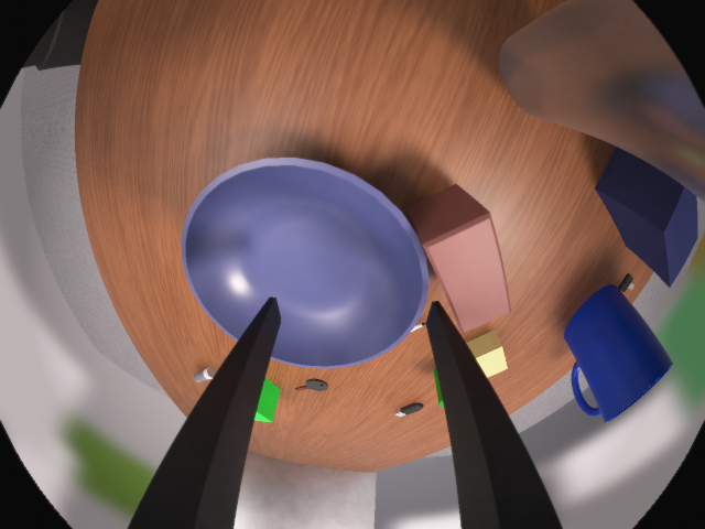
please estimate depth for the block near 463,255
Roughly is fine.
0.09 meters.
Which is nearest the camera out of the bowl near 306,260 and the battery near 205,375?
The bowl.
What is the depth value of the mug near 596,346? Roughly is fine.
0.12 meters.
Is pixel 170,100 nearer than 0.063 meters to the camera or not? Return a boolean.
False
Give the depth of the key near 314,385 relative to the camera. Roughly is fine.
0.23 meters.
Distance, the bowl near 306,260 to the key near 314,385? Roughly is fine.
0.16 meters.
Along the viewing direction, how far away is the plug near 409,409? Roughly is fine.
0.25 meters.
